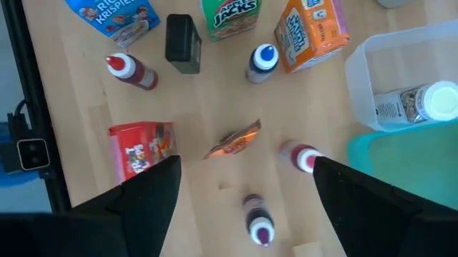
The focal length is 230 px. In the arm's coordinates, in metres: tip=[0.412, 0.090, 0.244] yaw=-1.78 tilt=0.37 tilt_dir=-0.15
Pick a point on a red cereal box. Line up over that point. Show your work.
Red cereal box: at (144, 145)
Going straight down, the gripper lands at: (240, 143)
Gap right in the image ≈ -0.100 m
Gap up in the image ≈ 0.000 m
Image right, in the arm's axes = (cos(yaw), sin(yaw)) = (cos(-1.78), sin(-1.78)) = (-0.208, -0.978)
Image up, in the arm's axes = (-sin(yaw), cos(yaw)) = (0.978, -0.208)
Move = gap right * image right + gap up * image up = -0.100 * (-0.208, -0.978) + 0.000 * (0.978, -0.208) = (0.021, 0.098) m
Goal = tip + move = (0.412, 0.090) + (0.021, 0.098) = (0.433, 0.188) m
Length of the move = sqrt(0.021^2 + 0.098^2) = 0.100 m
Lined up before the move (within 0.02 m)? 0.100 >= 0.02, so no
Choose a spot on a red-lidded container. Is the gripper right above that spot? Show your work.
Red-lidded container: at (299, 153)
Going straight down, the gripper lands at: (240, 143)
Gap right in the image ≈ 0.071 m
Gap up in the image ≈ -0.012 m
Image right, in the arm's axes = (cos(yaw), sin(yaw)) = (cos(-1.78), sin(-1.78)) = (-0.208, -0.978)
Image up, in the arm's axes = (-sin(yaw), cos(yaw)) = (0.978, -0.208)
Move = gap right * image right + gap up * image up = 0.071 * (-0.208, -0.978) + (-0.012) * (0.978, -0.208) = (-0.027, -0.067) m
Goal = tip + move = (0.412, 0.090) + (-0.027, -0.067) = (0.385, 0.023) m
Length of the move = sqrt((-0.027)^2 + (-0.067)^2) = 0.072 m
Lined up (within 0.02 m)? 0.072 >= 0.02, so no
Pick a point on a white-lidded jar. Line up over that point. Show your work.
White-lidded jar: at (425, 103)
Going straight down, the gripper lands at: (240, 143)
Gap right in the image ≈ 0.205 m
Gap up in the image ≈ 0.047 m
Image right, in the arm's axes = (cos(yaw), sin(yaw)) = (cos(-1.78), sin(-1.78)) = (-0.208, -0.978)
Image up, in the arm's axes = (-sin(yaw), cos(yaw)) = (0.978, -0.208)
Move = gap right * image right + gap up * image up = 0.205 * (-0.208, -0.978) + 0.047 * (0.978, -0.208) = (0.003, -0.210) m
Goal = tip + move = (0.412, 0.090) + (0.003, -0.210) = (0.415, -0.120) m
Length of the move = sqrt(0.003^2 + (-0.210)^2) = 0.210 m
Lined up before the move (within 0.02 m)? 0.210 >= 0.02, so no
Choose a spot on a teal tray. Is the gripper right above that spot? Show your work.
Teal tray: at (408, 158)
Going straight down, the gripper lands at: (240, 143)
Gap right in the image ≈ 0.269 m
Gap up in the image ≈ -0.028 m
Image right, in the arm's axes = (cos(yaw), sin(yaw)) = (cos(-1.78), sin(-1.78)) = (-0.208, -0.978)
Image up, in the arm's axes = (-sin(yaw), cos(yaw)) = (0.978, -0.208)
Move = gap right * image right + gap up * image up = 0.269 * (-0.208, -0.978) + (-0.028) * (0.978, -0.208) = (-0.083, -0.257) m
Goal = tip + move = (0.412, 0.090) + (-0.083, -0.257) = (0.329, -0.167) m
Length of the move = sqrt((-0.083)^2 + (-0.257)^2) = 0.270 m
Lined up (within 0.02 m)? 0.270 >= 0.02, so no
